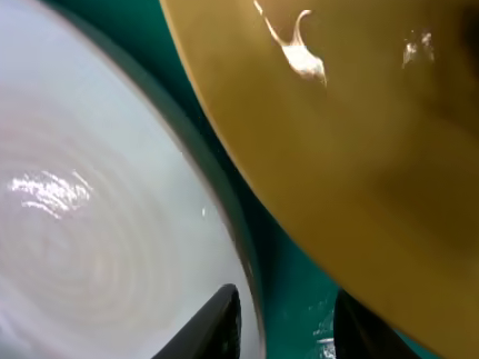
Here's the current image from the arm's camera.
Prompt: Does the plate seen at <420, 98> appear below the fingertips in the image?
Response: No.

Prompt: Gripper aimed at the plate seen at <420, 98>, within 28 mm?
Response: No

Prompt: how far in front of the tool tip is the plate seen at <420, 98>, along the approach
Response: 8 mm ahead.

